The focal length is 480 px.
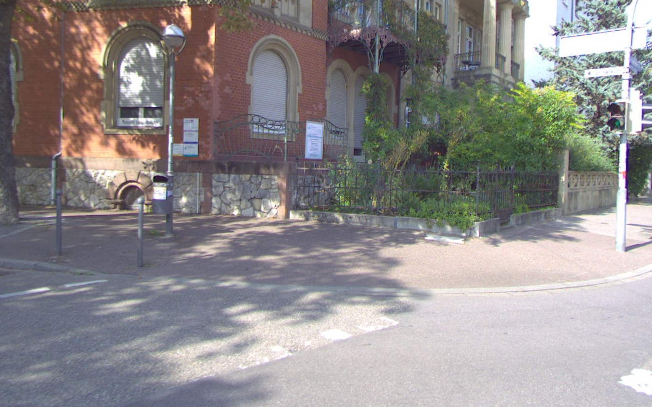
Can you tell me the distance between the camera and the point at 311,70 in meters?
14.2

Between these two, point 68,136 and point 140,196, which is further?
point 68,136

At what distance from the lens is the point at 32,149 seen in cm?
1261

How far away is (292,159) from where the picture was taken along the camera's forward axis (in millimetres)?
12327

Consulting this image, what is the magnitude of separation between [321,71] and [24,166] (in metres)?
8.88

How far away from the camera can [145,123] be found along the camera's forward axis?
1219cm

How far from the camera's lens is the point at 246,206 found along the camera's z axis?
1149 cm

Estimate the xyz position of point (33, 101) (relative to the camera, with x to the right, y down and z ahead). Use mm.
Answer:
(-7975, -2678, 12453)

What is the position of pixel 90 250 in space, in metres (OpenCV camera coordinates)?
(-3.68, 0.71, 7.32)

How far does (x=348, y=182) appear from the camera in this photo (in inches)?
447

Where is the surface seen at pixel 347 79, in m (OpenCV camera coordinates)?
(0.73, -4.10, 16.21)

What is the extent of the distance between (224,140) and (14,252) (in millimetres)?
5680

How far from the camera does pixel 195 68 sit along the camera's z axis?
1161 cm

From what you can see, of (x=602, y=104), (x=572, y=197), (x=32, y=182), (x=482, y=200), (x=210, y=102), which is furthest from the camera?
(x=602, y=104)

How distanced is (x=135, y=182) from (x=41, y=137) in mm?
3160

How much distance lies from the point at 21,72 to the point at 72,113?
6.46 feet

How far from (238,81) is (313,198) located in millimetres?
3555

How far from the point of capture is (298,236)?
9054mm

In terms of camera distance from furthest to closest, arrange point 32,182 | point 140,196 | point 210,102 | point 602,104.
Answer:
point 602,104, point 32,182, point 210,102, point 140,196

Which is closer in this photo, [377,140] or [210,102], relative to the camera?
[210,102]

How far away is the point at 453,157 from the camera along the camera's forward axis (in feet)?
49.9

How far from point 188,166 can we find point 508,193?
8057 millimetres

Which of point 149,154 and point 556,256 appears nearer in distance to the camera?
point 556,256
